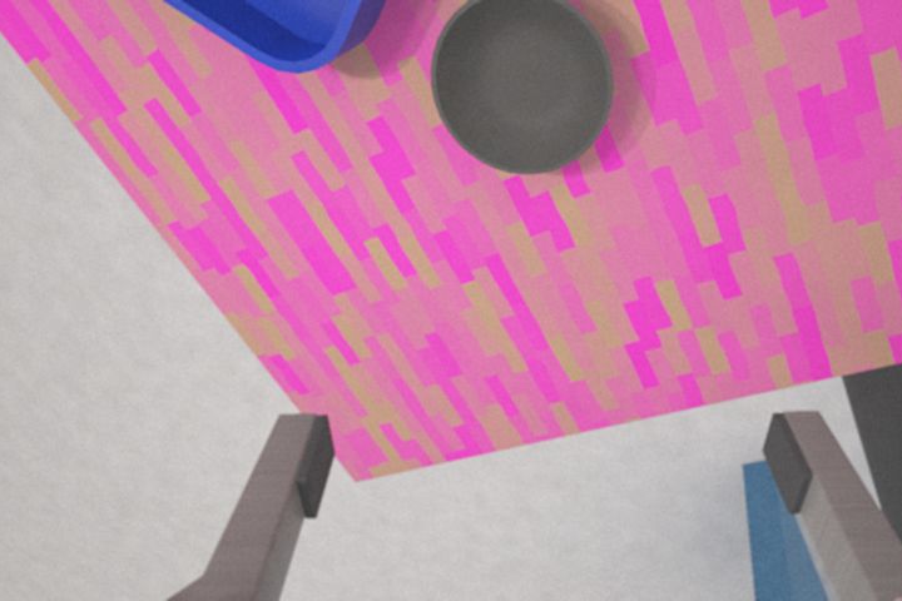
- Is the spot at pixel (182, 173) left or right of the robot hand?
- Left
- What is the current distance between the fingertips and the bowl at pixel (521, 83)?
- 29.5 cm
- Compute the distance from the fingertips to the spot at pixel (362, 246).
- 36.8 cm
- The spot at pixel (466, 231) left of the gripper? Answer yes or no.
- Yes
